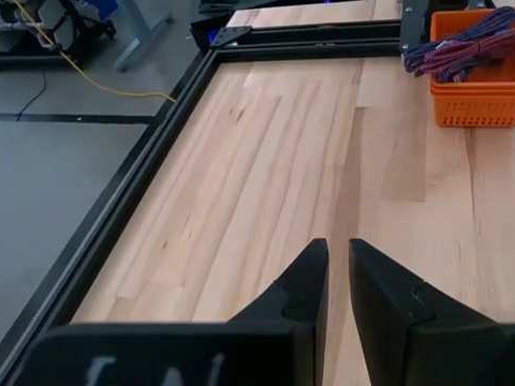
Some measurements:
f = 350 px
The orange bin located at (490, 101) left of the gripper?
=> no
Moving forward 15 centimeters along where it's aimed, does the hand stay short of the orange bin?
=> yes
